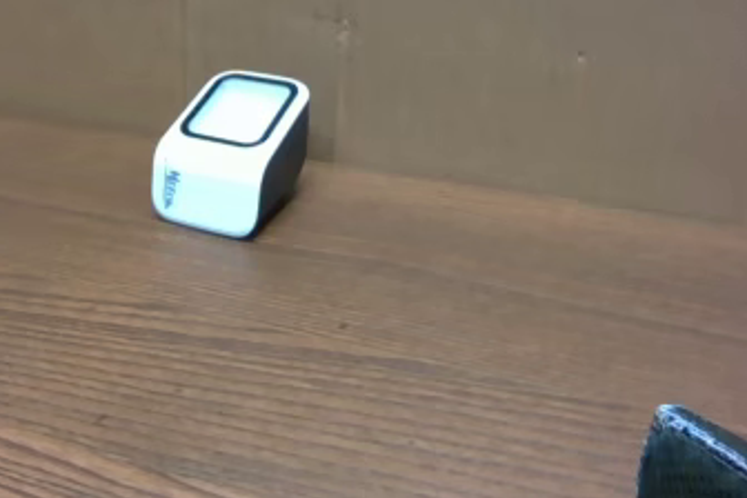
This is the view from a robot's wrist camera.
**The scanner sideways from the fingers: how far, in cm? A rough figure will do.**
left by 4 cm

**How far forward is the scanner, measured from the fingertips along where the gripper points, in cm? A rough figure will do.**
41 cm

